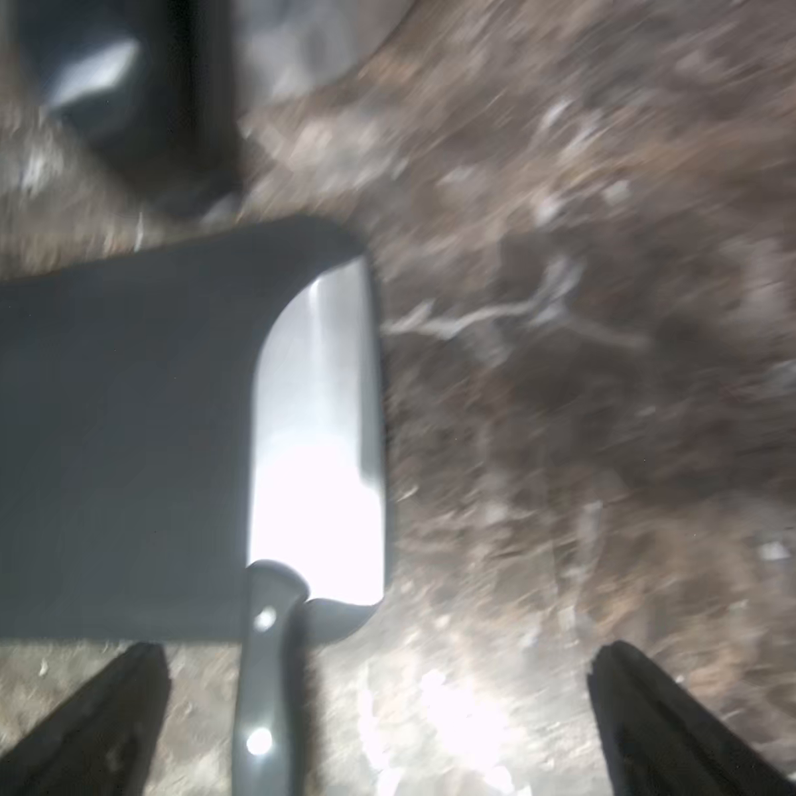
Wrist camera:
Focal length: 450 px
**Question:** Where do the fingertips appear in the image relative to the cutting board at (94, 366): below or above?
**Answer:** below

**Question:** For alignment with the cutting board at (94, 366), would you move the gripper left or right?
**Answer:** left

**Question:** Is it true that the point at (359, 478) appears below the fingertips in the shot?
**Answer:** no

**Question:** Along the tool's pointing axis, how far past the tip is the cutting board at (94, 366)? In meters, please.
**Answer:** 0.163 m

